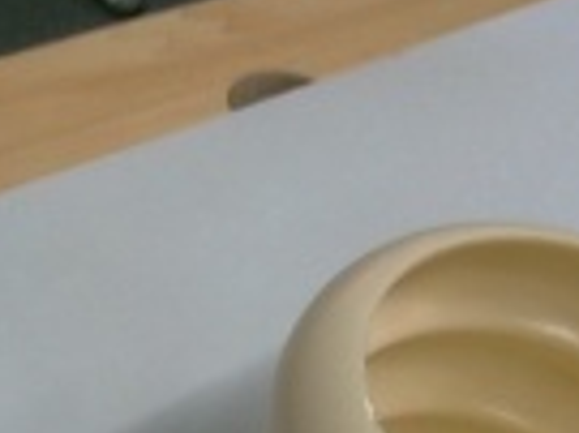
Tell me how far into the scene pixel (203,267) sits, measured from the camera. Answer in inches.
11.9
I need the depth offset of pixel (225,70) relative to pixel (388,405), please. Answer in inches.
7.9
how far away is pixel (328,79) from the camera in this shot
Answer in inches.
16.9
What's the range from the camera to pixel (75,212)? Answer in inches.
12.2
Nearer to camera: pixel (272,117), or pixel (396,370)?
pixel (396,370)
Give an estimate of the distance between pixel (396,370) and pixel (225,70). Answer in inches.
9.4
